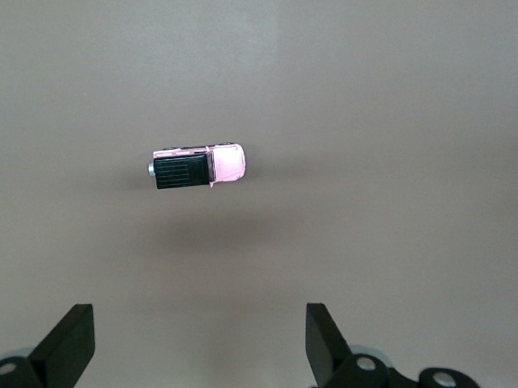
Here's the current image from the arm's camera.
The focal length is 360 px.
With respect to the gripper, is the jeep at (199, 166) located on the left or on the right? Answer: left
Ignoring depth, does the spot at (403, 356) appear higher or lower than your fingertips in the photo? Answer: lower
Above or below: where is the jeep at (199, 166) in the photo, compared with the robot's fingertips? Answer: above
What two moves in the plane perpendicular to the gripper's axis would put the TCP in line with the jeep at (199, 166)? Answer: left: 2.1 centimeters; up: 4.6 centimeters
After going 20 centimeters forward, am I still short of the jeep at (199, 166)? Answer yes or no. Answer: yes
